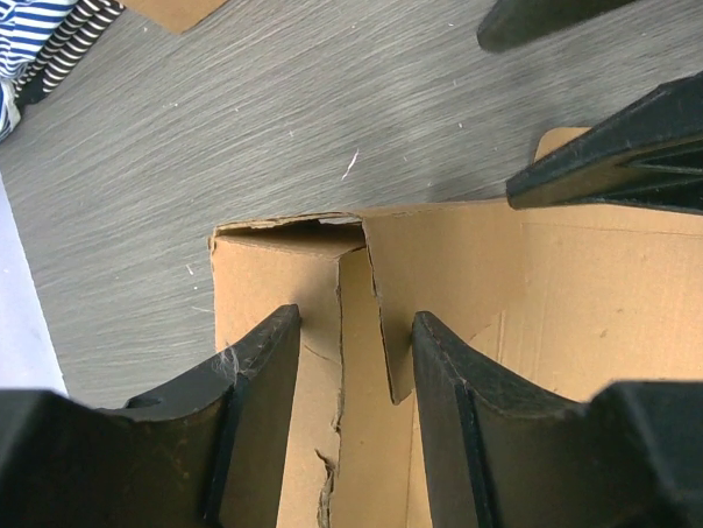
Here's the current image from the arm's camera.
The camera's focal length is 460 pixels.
Operator: Estimate the real-world distance between pixel [461, 270] and pixel [484, 401]. Roughly is fine. Don't use digits.
Robot: Twelve centimetres
Operator: What depth does the camera see pixel [471, 9] at? Roughly is fine. Don't use digits.
Robot: Twenty-eight centimetres
Operator: ok so pixel [484, 401] and pixel [447, 247], which one is further away from the camera in this shot
Robot: Pixel [447, 247]
Operator: Need depth of pixel [158, 138] from the camera. Roughly is fine. Don't use digits.
Robot: Forty-one centimetres
Operator: Estimate the real-world distance between pixel [118, 402] and pixel [447, 247]. Roughly is fine. Don't use digits.
Robot: Forty-six centimetres
Operator: So which is further, pixel [477, 92] or pixel [118, 402]?
Robot: Pixel [118, 402]
Operator: Quick one: depth of pixel [461, 270]? Roughly is fine. Don't use digits.
Robot: Nineteen centimetres
